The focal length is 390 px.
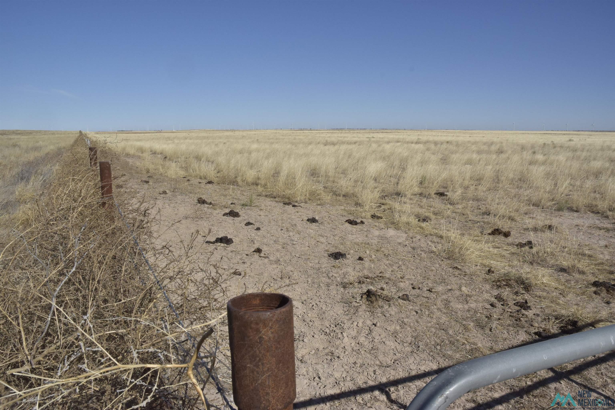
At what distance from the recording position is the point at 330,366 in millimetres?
2770

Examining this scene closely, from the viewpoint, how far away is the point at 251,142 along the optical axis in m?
32.5

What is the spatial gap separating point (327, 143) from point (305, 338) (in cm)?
3053

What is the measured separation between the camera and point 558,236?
604 cm

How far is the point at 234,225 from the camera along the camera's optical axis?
6566mm

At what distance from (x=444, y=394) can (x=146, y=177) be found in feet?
42.1

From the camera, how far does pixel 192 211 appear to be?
24.6 ft

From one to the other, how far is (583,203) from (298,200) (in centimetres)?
628

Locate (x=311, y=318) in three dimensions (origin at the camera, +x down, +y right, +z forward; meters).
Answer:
(1.02, 0.04, 3.47)

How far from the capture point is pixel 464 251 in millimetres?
5043

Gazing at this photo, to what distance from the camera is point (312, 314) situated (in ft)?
11.6

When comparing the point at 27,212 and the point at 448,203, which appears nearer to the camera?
the point at 27,212

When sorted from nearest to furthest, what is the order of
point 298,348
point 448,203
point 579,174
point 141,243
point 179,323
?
1. point 179,323
2. point 298,348
3. point 141,243
4. point 448,203
5. point 579,174

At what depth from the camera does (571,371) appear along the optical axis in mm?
2717

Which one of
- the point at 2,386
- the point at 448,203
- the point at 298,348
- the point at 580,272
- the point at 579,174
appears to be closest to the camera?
the point at 2,386

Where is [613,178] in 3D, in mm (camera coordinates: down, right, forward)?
(-765, 8715, 11016)

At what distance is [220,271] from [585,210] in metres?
7.90

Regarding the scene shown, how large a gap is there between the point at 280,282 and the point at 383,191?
6421 millimetres

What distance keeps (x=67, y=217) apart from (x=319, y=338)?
2.28 meters

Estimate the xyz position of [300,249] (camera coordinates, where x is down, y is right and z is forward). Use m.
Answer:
(0.61, -0.10, 5.39)

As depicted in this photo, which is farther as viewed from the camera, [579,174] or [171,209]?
[579,174]

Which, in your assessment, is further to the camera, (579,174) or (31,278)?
(579,174)

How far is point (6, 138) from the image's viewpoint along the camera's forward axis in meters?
50.2
